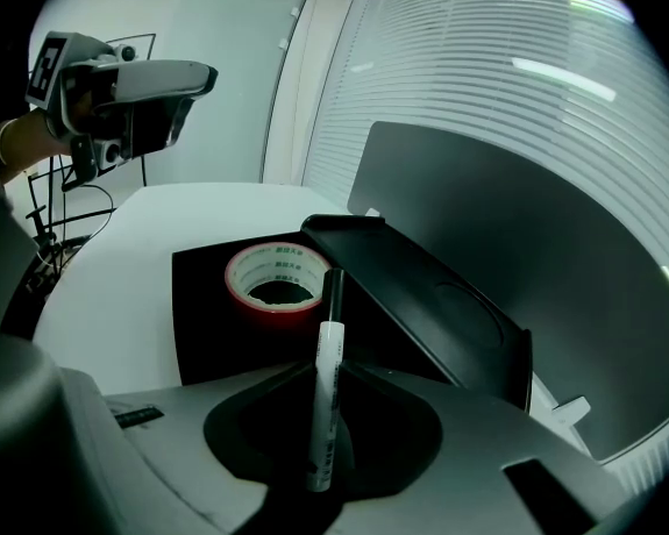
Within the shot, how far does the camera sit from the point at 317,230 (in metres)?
0.185

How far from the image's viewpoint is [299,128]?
1.253m

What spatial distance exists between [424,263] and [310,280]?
0.130 m

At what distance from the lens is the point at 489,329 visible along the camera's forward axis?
12.2cm

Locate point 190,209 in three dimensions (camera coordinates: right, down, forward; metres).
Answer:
(-0.298, -0.122, 0.293)

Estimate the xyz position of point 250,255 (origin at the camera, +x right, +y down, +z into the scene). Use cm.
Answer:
(-7.5, -1.1, 14.8)

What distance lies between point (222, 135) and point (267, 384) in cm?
166.2

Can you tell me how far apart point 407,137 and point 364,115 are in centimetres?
22.6

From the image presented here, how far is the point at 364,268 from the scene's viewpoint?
0.499ft

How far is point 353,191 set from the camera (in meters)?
0.437

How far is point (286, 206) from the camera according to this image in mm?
426

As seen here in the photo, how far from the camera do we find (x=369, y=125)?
40.6 cm

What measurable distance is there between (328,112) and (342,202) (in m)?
0.358

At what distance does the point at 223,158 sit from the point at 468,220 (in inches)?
64.10

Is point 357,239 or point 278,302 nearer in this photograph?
point 278,302

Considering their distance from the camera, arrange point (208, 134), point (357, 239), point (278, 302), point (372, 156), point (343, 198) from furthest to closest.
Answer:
1. point (208, 134)
2. point (343, 198)
3. point (372, 156)
4. point (357, 239)
5. point (278, 302)

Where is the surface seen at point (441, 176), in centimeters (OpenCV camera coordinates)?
(18.2, -15.6, 25.5)

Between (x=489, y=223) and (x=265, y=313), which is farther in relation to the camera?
(x=489, y=223)

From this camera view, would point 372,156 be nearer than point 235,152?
Yes

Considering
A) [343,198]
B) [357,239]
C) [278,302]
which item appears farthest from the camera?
[343,198]

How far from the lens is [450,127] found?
0.844ft

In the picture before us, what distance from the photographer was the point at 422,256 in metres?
0.204

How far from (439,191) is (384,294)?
248 millimetres
